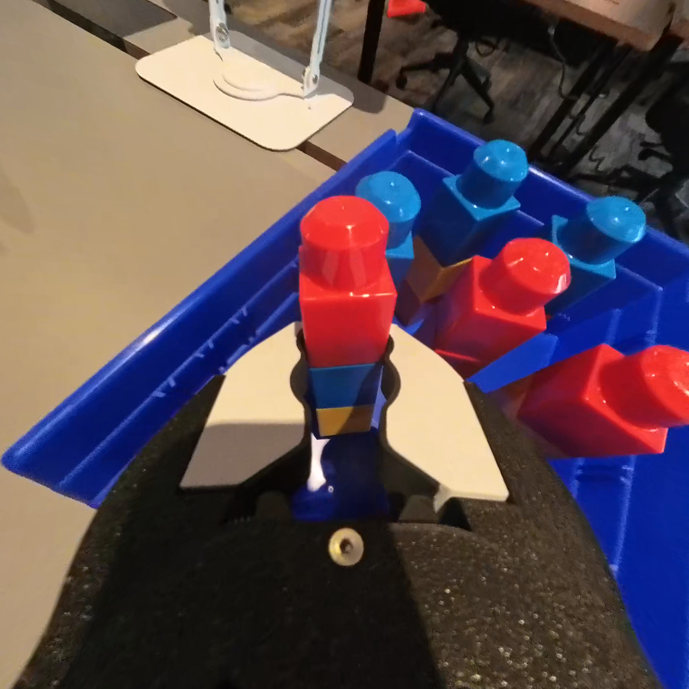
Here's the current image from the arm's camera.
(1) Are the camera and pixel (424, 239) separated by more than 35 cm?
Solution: nope
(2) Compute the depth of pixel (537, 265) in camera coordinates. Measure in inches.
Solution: 4.2 in
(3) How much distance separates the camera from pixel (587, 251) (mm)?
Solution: 136 mm
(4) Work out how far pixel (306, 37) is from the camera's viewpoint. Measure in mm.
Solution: 2041 mm
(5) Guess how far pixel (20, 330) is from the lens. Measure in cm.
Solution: 20.5 cm
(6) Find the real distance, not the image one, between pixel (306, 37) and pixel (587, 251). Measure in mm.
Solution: 2879 mm
